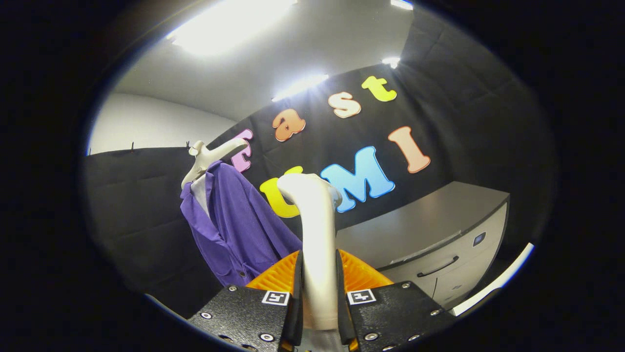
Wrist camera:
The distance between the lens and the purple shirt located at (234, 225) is 387 mm.
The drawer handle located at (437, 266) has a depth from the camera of 246 mm.
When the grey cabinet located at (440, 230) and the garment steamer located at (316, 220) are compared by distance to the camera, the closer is the garment steamer.
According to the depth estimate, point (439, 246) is 249 mm from the camera.
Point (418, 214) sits 441 mm from the camera.
